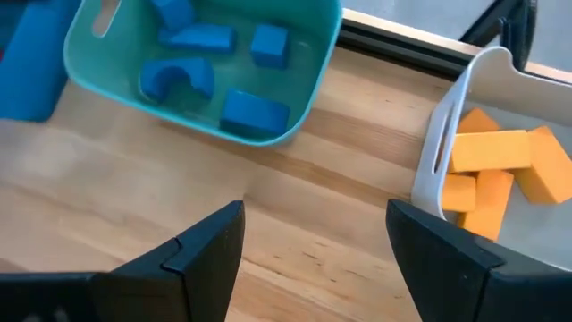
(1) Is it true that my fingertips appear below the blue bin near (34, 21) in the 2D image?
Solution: yes
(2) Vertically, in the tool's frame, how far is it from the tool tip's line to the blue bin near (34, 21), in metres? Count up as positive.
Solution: 0.084
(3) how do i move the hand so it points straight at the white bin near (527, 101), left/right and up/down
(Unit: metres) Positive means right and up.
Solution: 0.199, 0.017
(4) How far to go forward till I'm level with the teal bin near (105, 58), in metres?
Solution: 0.185
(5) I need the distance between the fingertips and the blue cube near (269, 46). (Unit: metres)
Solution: 0.207
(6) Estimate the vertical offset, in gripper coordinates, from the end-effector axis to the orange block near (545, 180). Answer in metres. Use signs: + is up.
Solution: -0.041
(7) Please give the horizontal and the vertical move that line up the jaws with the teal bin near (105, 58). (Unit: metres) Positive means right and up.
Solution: -0.182, 0.052
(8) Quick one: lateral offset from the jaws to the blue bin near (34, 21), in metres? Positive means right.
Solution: -0.245
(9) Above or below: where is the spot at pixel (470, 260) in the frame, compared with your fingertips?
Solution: below
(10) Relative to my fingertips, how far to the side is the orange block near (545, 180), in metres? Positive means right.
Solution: 0.199
